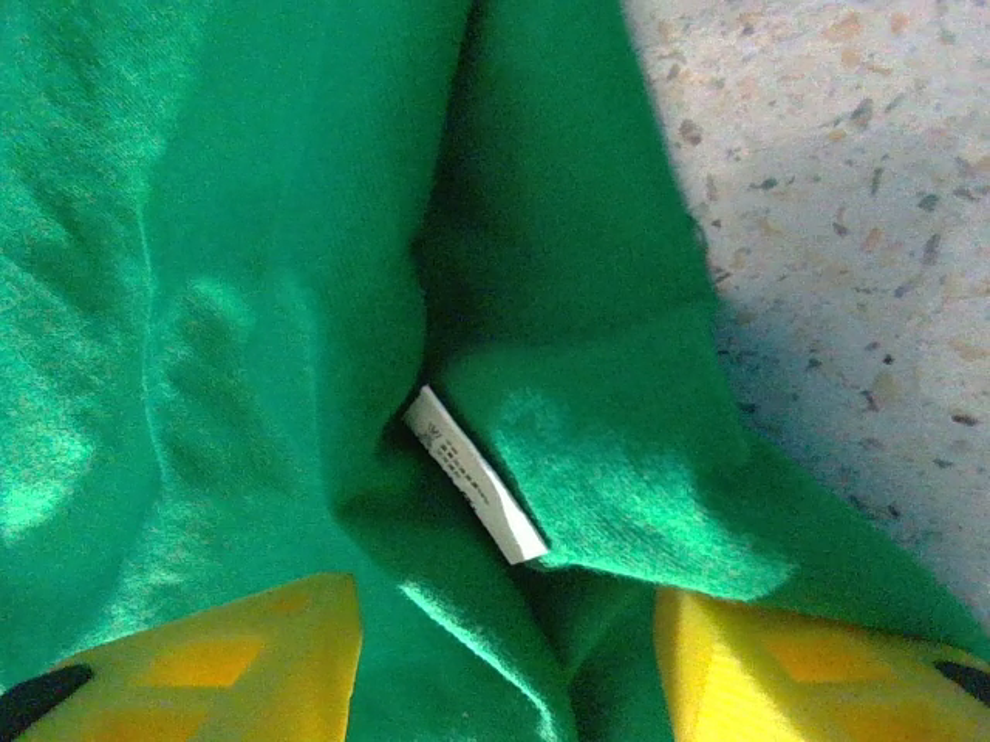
Question: fingertip offset to the green cloth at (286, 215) in gripper frame? Reply in plain English.
Answer: 33 millimetres left, 54 millimetres up and 22 millimetres forward in the hand's frame.

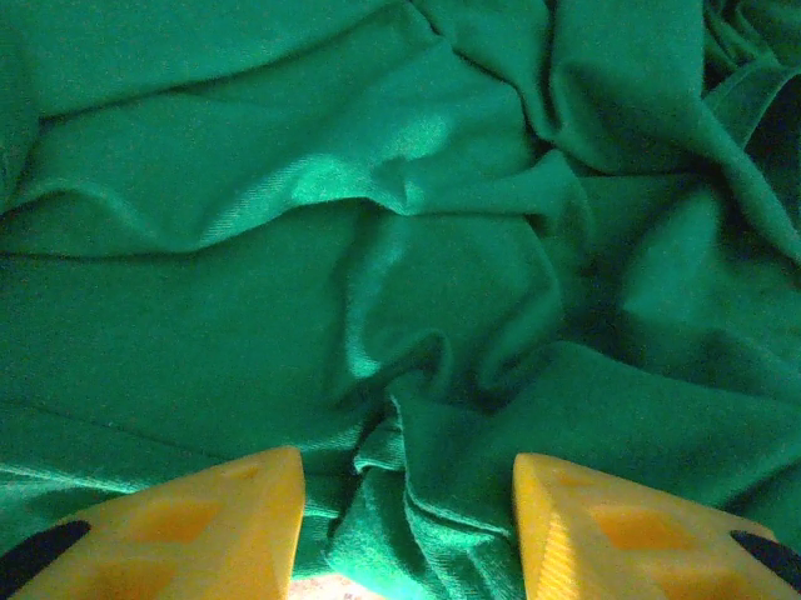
Question: fingertip offset to the cloth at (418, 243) in gripper frame? Reply in plain English.
Answer: 3 millimetres right, 21 millimetres up and 71 millimetres forward in the hand's frame.

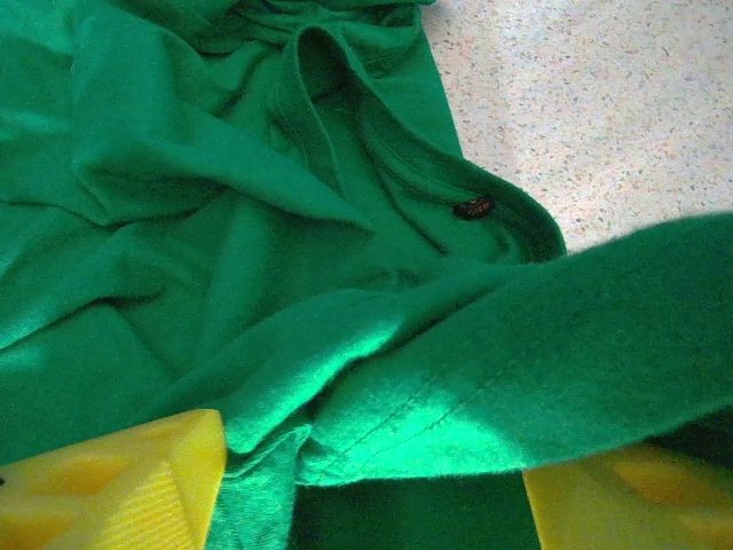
Question: fingertip offset to the cloth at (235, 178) in gripper frame? Reply in plain English.
Answer: 50 millimetres left, 31 millimetres up and 88 millimetres forward in the hand's frame.

